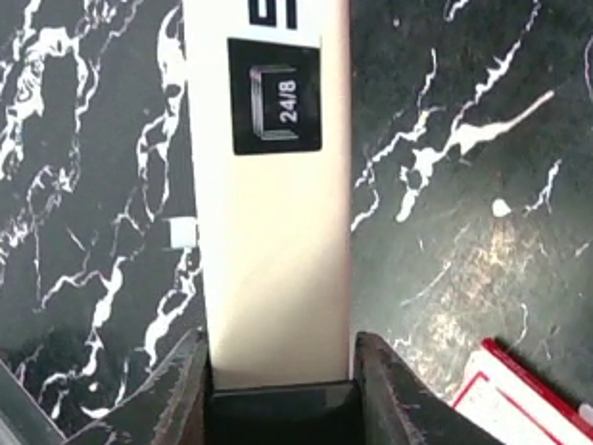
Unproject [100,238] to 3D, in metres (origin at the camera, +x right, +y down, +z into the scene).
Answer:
(-0.089, 0.008, 0.342)

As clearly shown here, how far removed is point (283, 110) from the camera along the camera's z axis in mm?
114

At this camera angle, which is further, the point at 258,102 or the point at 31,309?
the point at 31,309

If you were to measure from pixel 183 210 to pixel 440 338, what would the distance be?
4.88 inches

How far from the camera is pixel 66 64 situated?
1.189 feet

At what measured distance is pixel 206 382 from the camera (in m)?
0.118

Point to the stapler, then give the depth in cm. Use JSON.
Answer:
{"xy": [273, 171], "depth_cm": 11.5}

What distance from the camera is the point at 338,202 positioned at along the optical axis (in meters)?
0.117

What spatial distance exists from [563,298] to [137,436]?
0.171 m

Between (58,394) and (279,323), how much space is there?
263 millimetres

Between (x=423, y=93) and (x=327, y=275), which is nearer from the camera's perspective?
(x=327, y=275)

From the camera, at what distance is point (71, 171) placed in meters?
0.355

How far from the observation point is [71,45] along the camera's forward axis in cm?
36.1

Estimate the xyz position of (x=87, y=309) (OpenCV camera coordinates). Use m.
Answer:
(-0.096, 0.040, 0.344)

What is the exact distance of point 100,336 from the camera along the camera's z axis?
338 millimetres

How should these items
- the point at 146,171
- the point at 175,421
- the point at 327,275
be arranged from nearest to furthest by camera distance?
the point at 175,421
the point at 327,275
the point at 146,171

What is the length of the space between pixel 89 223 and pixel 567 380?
0.721 feet

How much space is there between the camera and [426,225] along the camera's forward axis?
0.837 ft
